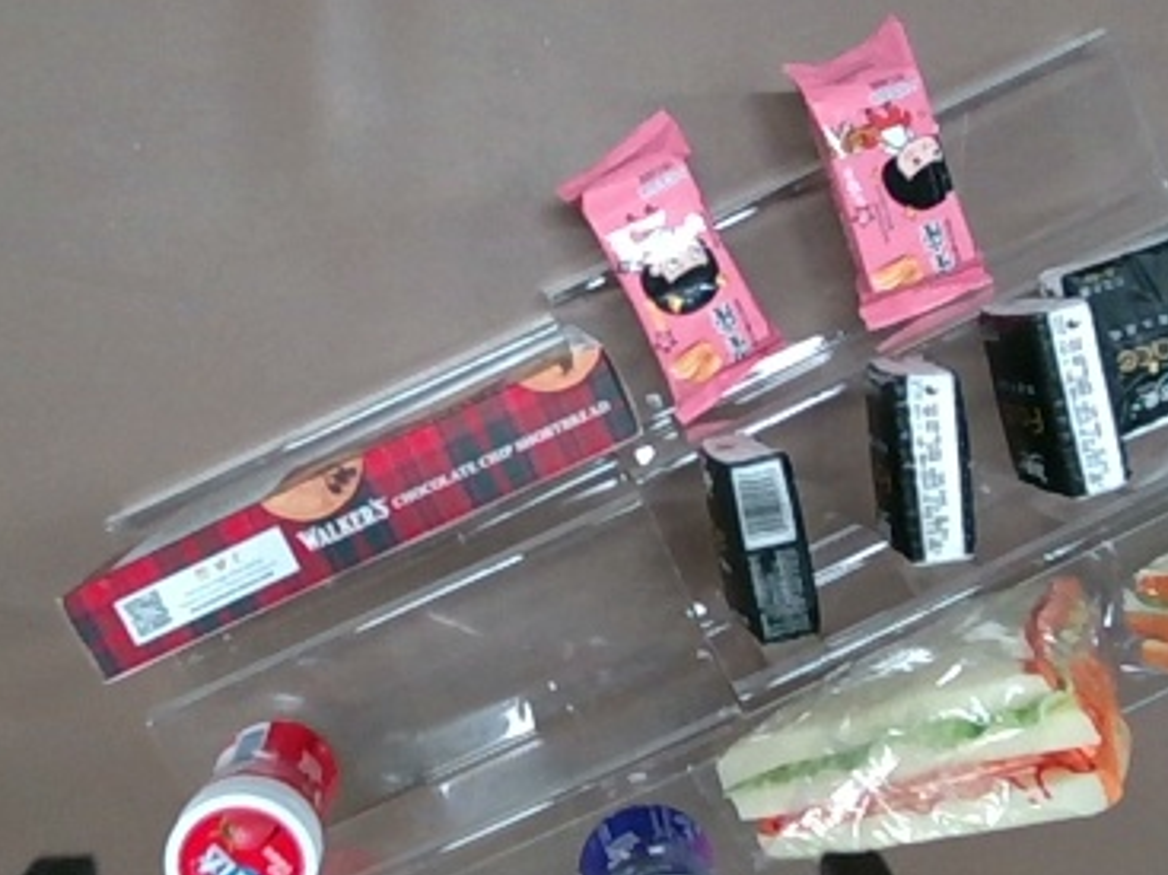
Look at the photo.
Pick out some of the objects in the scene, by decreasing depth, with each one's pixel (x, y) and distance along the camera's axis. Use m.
- pink snack packet: [911, 240], 0.524 m
- pink snack packet: [644, 205], 0.517 m
- red plaid cookie box: [176, 590], 0.484 m
- small black box: [1055, 405], 0.456 m
- small black box: [752, 504], 0.456 m
- small black box: [918, 424], 0.455 m
- wrapped sandwich: [1000, 711], 0.367 m

